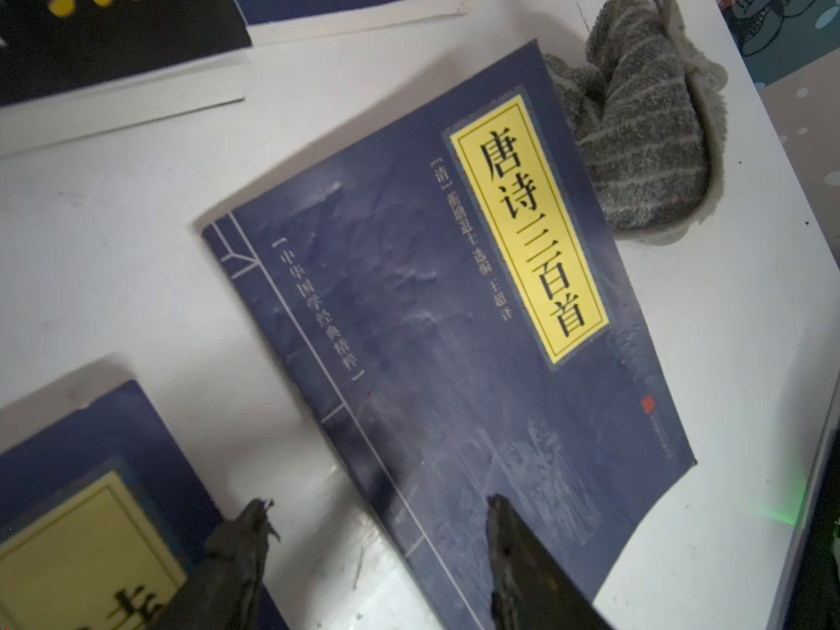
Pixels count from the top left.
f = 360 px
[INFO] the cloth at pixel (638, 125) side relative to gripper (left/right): right
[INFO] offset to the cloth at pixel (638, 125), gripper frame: right: 12.1 cm, up: 8.7 cm, forward: 11.7 cm
